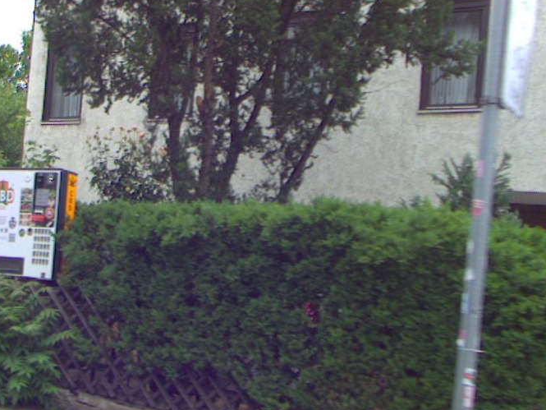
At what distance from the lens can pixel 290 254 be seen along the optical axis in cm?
625

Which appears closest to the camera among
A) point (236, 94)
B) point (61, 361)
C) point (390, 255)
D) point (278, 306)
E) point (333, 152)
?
point (390, 255)

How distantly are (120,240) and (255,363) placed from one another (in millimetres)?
1572

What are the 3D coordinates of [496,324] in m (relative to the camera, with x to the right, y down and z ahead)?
(1.48, 0.79, 5.77)

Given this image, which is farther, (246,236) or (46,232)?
(46,232)

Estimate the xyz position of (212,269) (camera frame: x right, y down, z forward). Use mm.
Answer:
(-499, 502, 6535)

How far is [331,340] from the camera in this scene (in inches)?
241

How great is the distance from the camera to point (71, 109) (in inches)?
578

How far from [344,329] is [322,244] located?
0.62m

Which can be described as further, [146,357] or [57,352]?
[57,352]

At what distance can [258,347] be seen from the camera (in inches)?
251

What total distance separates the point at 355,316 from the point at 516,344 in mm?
1084

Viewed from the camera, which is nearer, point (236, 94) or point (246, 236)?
point (246, 236)

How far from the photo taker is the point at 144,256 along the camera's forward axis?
6.89m

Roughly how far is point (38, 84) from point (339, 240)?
9.95 metres

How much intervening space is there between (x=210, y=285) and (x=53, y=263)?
1.80m

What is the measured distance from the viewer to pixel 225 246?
6535 mm

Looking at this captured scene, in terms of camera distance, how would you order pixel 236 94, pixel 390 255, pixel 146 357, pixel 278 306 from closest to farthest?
pixel 390 255
pixel 278 306
pixel 146 357
pixel 236 94

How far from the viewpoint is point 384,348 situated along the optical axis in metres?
6.11

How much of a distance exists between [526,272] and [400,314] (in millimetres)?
861

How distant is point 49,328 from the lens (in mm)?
7323

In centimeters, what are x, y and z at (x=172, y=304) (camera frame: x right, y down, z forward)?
(-84, 80, 670)

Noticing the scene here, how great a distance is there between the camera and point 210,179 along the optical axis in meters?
8.90
